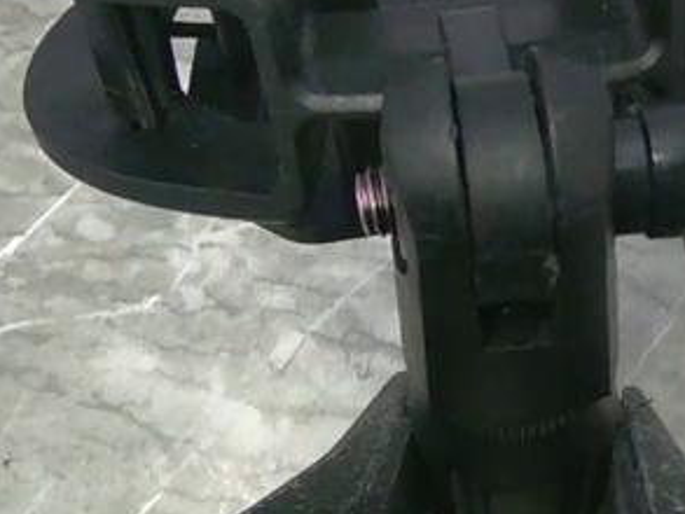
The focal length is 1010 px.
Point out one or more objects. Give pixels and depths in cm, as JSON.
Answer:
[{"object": "stand", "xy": [496, 255], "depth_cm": 9.7}]

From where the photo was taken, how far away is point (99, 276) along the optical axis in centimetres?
28.6

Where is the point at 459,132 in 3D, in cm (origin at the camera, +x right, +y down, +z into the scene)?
(1.1, -1.1, 9.2)

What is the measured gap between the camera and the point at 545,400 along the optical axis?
0.11m

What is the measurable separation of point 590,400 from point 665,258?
163 mm

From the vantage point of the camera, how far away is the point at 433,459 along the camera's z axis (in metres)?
0.12

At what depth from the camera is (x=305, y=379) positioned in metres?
0.27

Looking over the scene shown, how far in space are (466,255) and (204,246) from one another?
192mm

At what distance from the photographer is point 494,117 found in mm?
91

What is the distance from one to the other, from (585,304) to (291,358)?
0.574ft

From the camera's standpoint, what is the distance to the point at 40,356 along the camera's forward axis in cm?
28.2

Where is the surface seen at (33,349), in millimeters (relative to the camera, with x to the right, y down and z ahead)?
(-77, 24, 283)

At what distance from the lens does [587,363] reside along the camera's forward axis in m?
0.11

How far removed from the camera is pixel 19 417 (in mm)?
278
